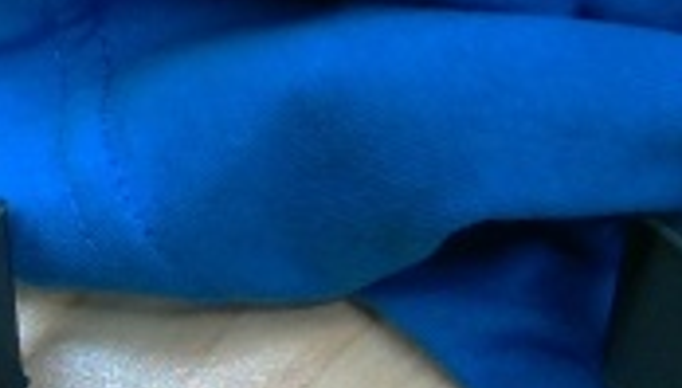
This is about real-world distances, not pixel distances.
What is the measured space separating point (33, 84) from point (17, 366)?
33mm

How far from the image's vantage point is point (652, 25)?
0.08 m

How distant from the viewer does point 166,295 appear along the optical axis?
0.337 feet

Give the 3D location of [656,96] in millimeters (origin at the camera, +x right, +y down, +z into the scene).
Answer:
(26, -8, 77)

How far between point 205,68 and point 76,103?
0.02 meters

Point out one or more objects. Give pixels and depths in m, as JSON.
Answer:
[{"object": "cloth", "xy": [511, 60], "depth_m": 0.077}]

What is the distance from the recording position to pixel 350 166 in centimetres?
7.9

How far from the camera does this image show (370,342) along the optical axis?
10.6cm

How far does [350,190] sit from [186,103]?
0.060ft

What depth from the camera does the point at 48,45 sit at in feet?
0.29

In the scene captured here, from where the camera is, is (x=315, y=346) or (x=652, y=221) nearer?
(x=652, y=221)

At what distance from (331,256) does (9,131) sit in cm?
3.8

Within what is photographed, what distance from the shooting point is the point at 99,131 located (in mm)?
87

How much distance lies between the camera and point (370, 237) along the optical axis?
3.28 inches

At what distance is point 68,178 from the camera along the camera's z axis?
0.09m

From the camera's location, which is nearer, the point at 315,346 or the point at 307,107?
the point at 307,107

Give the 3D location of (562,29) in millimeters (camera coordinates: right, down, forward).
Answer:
(19, -14, 78)

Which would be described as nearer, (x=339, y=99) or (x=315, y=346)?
(x=339, y=99)
